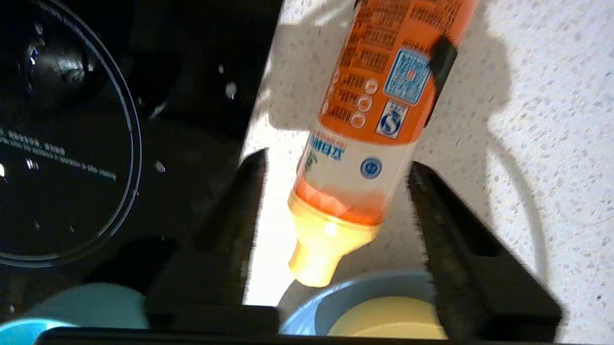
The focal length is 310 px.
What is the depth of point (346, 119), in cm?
13.5
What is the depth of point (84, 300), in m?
0.185
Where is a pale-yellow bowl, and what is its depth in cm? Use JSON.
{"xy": [383, 326], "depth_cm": 17.4}
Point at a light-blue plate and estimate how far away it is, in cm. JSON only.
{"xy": [307, 312], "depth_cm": 20.1}
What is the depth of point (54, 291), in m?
0.230
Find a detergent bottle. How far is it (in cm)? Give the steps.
Location: (371, 109)
Endpoints: (319, 114), (413, 151)
Size in the image = √((413 − 319)² + (151 − 114)²) = 101 px
Physical size ≈ 4.6 cm
Depth = focal length × physical size / size in the image = 310 × 4.6 / 101 = 14.1 cm
